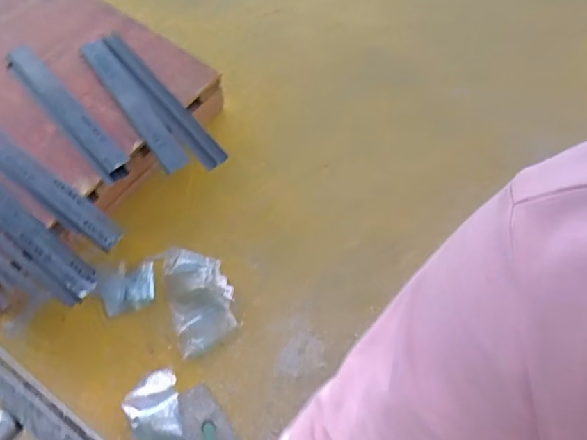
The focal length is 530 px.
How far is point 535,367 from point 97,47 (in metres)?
1.647

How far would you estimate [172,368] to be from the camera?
137.7 cm

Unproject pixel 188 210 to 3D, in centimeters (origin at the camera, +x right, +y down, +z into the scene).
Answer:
(-34.7, -3.1, 174.7)

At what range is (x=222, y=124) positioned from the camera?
1857 millimetres

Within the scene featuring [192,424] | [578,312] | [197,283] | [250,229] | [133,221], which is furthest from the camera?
[250,229]

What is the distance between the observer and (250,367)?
4.559 ft

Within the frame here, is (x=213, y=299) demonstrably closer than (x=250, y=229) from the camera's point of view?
Yes

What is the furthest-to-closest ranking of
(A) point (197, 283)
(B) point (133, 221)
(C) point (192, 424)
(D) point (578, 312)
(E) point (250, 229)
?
(E) point (250, 229) → (B) point (133, 221) → (A) point (197, 283) → (C) point (192, 424) → (D) point (578, 312)

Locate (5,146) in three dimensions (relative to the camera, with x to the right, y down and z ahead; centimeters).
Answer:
(-77.8, -19.8, 142.4)

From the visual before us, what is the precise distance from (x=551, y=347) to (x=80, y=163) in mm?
1430

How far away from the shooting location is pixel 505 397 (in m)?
0.232

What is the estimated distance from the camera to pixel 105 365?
4.492 feet

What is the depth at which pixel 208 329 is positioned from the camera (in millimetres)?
1429

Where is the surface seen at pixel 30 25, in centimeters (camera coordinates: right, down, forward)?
(-81.0, -59.8, 162.2)

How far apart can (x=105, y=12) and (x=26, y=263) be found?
84.7 cm

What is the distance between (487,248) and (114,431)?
1.328 meters

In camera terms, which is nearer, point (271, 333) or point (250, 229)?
point (271, 333)

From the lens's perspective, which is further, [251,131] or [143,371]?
[251,131]

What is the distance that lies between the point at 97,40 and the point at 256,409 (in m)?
1.192

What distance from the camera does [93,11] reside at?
65.29 inches

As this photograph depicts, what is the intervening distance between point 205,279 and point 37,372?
47.3 cm

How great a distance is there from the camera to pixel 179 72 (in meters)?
1.687

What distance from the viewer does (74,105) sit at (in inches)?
58.03
